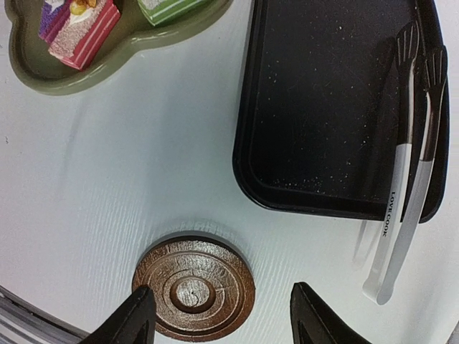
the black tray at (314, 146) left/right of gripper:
Right.
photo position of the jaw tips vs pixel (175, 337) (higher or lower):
Higher.
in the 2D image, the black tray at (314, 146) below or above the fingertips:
Above.
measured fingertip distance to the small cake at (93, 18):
21.5 centimeters.
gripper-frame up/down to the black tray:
Up 1.7 centimeters.
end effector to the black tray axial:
13.4 centimeters.
